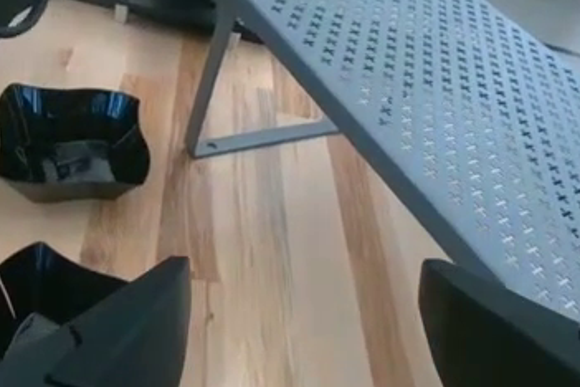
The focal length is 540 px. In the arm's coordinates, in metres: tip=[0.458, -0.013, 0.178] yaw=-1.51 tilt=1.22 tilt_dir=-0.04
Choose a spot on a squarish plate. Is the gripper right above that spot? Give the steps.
Squarish plate: pixel (17, 320)
Spot straight below the gripper: below the image
Error right in the image: about -0.087 m
Error up in the image: about 0.089 m
Image right, in the arm's axes = (cos(yaw), sin(yaw)) = (cos(-1.51), sin(-1.51)) = (0.061, -0.998)
Image up, in the arm's axes = (-sin(yaw), cos(yaw)) = (0.998, 0.061)
Move = error right * image right + error up * image up = -0.087 * (0.061, -0.998) + 0.089 * (0.998, 0.061) = (0.084, 0.092) m
New position = tip + move = (0.458, -0.013) + (0.084, 0.092) = (0.542, 0.079) m
Distance to move = sqrt(0.084^2 + 0.092^2) = 0.125 m
Lined up (within 0.02 m)? 0.125 >= 0.02, so no
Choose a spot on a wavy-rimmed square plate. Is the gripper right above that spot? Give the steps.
Wavy-rimmed square plate: pixel (70, 138)
Spot straight below the gripper: below the image
Error right in the image: about -0.099 m
Error up in the image: about 0.235 m
Image right, in the arm's axes = (cos(yaw), sin(yaw)) = (cos(-1.51), sin(-1.51)) = (0.061, -0.998)
Image up, in the arm's axes = (-sin(yaw), cos(yaw)) = (0.998, 0.061)
Move = error right * image right + error up * image up = -0.099 * (0.061, -0.998) + 0.235 * (0.998, 0.061) = (0.228, 0.113) m
New position = tip + move = (0.458, -0.013) + (0.228, 0.113) = (0.686, 0.100) m
Distance to move = sqrt(0.228^2 + 0.113^2) = 0.254 m
Lined up (within 0.02 m)? 0.254 >= 0.02, so no
